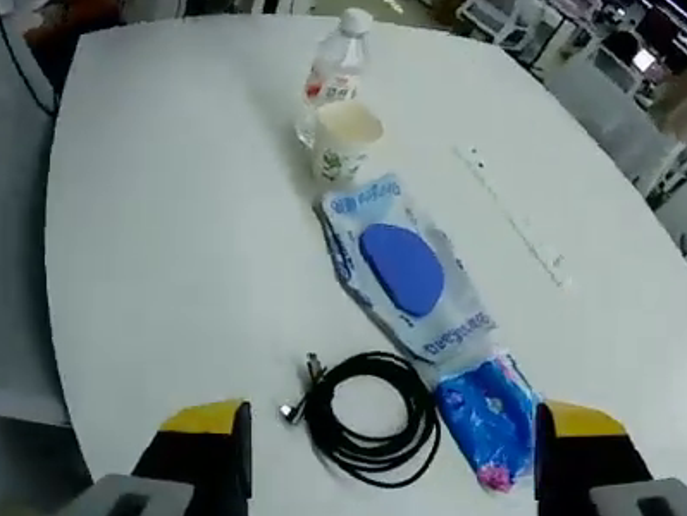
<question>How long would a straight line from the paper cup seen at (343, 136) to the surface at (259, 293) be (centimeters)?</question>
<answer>They're about 17.5cm apart.</answer>
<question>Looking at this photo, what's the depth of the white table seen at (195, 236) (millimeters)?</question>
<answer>Depth: 336mm.</answer>
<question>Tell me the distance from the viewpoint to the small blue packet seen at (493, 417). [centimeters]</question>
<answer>Looks like 29.6cm.</answer>
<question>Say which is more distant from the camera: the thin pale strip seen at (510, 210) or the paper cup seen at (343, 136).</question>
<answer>I think the thin pale strip.</answer>
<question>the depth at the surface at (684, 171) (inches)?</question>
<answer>The surface at (684, 171) sits about 68.1in away.</answer>
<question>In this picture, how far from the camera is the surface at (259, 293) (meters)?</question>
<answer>Roughly 0.325m from the viewpoint.</answer>
